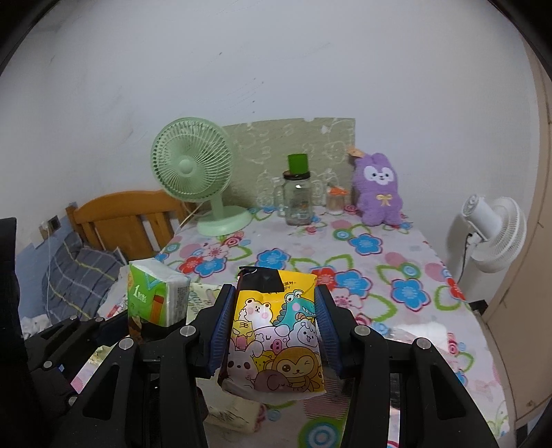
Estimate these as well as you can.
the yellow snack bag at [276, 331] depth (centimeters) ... 9.9
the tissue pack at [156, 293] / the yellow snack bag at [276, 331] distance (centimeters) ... 7.1
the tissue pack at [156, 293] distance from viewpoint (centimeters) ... 10.8
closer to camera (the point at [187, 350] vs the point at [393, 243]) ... point at [187, 350]
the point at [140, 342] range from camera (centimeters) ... 11.4
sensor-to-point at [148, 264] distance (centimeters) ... 12.9
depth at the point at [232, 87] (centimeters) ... 52.8
